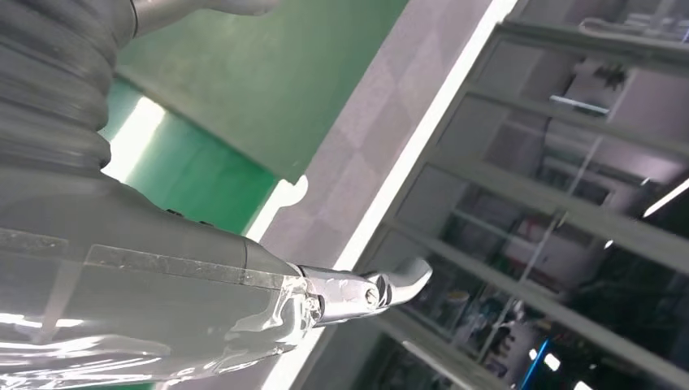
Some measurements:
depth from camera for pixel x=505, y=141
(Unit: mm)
3377 mm.
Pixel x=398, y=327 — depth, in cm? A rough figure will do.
313 cm.
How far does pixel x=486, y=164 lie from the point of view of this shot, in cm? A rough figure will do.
327 cm.
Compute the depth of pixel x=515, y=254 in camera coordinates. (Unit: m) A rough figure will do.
3.08 m.
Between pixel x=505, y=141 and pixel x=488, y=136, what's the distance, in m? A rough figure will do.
0.16 m.
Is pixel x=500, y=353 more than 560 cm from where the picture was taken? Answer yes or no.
No.
